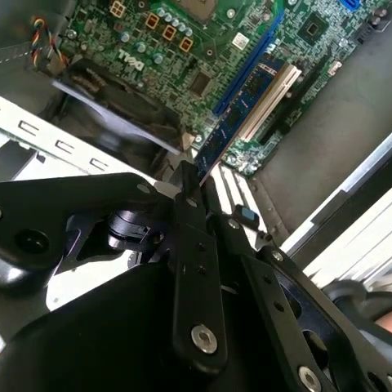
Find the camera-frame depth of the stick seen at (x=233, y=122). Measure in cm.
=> From the lens, the stick seen at (x=233, y=122) is about 15.2 cm away.
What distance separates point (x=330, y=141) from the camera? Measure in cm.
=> From the lens, point (x=330, y=141) is about 29.7 cm away.
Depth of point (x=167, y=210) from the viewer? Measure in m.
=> The distance between the lens and point (x=167, y=210) is 0.118 m.
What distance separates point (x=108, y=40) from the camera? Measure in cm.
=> Relative to the camera, point (x=108, y=40) sits at a depth of 30.0 cm.
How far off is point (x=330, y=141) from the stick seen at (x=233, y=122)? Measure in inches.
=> Straight-line distance, the stick seen at (x=233, y=122) to point (x=330, y=141): 7.0 in.
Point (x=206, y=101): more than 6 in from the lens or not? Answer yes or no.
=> yes
